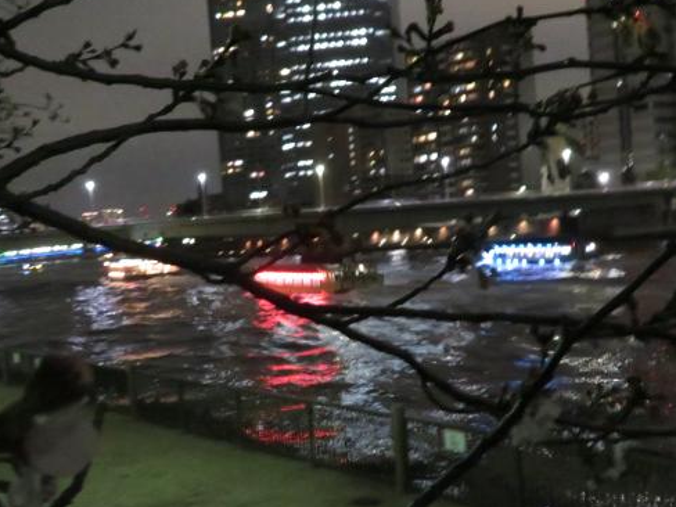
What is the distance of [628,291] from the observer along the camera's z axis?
8.82 ft

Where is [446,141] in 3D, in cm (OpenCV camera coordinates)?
(88, -90, 907)

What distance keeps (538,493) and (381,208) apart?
52.8 m

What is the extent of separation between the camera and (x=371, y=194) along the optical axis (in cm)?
347

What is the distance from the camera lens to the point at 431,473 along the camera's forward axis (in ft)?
47.3

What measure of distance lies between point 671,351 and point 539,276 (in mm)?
63836

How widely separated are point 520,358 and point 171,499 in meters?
18.9

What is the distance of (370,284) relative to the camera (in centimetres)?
5663

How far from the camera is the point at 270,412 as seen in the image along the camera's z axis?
1584 cm

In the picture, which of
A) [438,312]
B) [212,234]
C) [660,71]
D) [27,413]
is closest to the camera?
[27,413]

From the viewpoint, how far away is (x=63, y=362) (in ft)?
3.72

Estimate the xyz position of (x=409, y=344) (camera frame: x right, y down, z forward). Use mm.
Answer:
(2337, 2976, 36582)

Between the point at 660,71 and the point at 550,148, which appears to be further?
the point at 550,148

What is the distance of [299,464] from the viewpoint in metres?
14.5

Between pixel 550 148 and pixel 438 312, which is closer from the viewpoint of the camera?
pixel 438 312

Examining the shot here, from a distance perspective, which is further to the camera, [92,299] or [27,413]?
[92,299]

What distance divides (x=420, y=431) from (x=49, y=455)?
41.4ft

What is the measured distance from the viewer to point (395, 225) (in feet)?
230

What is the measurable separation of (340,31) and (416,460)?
399 inches

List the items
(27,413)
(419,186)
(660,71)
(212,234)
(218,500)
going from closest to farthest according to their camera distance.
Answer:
(27,413), (660,71), (419,186), (218,500), (212,234)

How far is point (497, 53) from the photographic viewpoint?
14.2ft

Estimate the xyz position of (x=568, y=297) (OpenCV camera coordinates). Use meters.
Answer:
(10.65, 2.02, 51.66)

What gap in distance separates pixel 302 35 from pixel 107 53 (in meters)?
1.26
